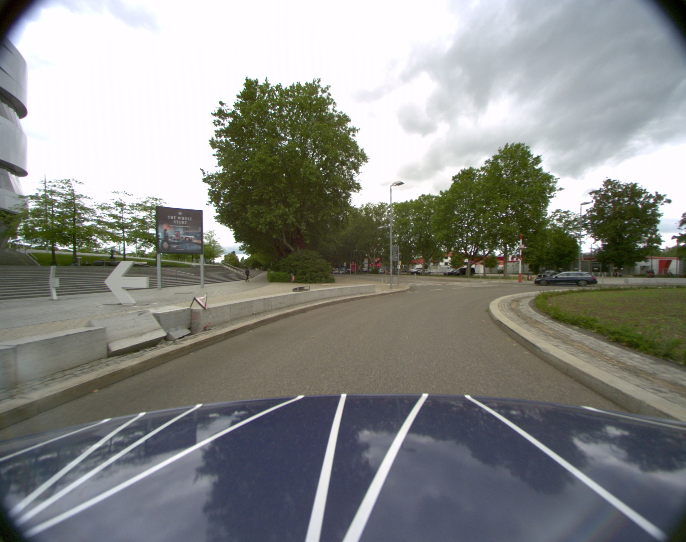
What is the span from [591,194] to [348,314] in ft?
187

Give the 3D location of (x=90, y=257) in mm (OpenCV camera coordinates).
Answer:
(-41171, -2634, 39090)

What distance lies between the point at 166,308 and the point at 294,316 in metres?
5.20

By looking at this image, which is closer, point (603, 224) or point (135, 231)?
point (135, 231)

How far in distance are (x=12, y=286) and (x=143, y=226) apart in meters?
22.8

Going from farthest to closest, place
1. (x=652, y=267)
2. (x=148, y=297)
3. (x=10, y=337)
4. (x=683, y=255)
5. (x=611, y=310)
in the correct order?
1. (x=652, y=267)
2. (x=683, y=255)
3. (x=148, y=297)
4. (x=611, y=310)
5. (x=10, y=337)

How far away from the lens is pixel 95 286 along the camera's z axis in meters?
18.9

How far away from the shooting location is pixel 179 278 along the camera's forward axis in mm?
27601

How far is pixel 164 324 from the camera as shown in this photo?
538cm

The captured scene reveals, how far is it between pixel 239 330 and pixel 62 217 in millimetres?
35600

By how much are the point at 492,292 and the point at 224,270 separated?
41669 millimetres

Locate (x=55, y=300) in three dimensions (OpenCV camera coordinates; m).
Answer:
(-14.66, 1.37, 12.21)

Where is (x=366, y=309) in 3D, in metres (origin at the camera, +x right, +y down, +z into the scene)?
(1.09, 1.71, 11.60)

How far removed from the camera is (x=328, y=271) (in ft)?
90.9

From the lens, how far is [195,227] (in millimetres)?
19469

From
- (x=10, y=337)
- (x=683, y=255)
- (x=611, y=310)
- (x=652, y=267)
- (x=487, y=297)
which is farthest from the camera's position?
(x=652, y=267)

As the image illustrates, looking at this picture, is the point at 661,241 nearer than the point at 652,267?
Yes

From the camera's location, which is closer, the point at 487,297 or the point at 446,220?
the point at 487,297

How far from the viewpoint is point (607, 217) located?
1570 inches

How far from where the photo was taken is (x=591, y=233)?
41.2m

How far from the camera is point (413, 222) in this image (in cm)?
5942

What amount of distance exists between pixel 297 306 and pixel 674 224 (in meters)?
53.9

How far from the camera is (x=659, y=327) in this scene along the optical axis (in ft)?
19.9
